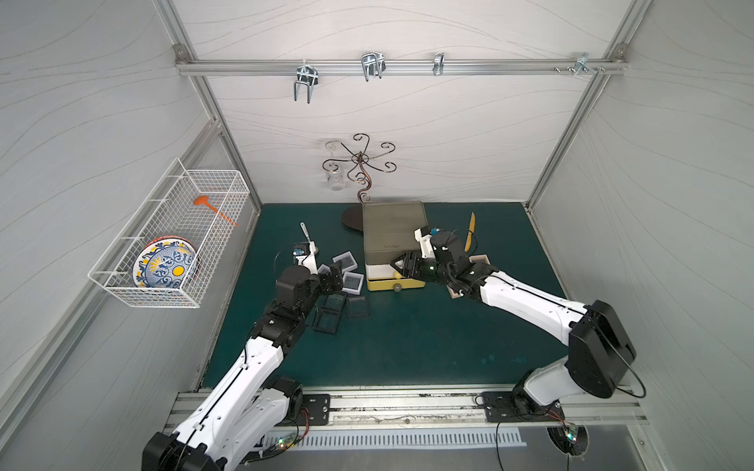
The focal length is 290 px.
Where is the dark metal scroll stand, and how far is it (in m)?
(357, 173), 0.860 m
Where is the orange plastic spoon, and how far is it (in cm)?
(202, 200), 79.8 cm
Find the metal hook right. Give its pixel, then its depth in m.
(582, 63), 0.779 m
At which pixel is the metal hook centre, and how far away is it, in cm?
(372, 62), 78.2 cm
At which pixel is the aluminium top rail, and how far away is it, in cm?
(185, 67), 78.7 cm
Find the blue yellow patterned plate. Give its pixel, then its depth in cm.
(169, 262), 63.9 cm
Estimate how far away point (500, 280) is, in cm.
57.3
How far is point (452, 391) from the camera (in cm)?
78.5
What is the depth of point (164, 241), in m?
0.61
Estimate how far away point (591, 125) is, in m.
0.93
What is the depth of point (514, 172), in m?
1.15
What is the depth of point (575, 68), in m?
0.80
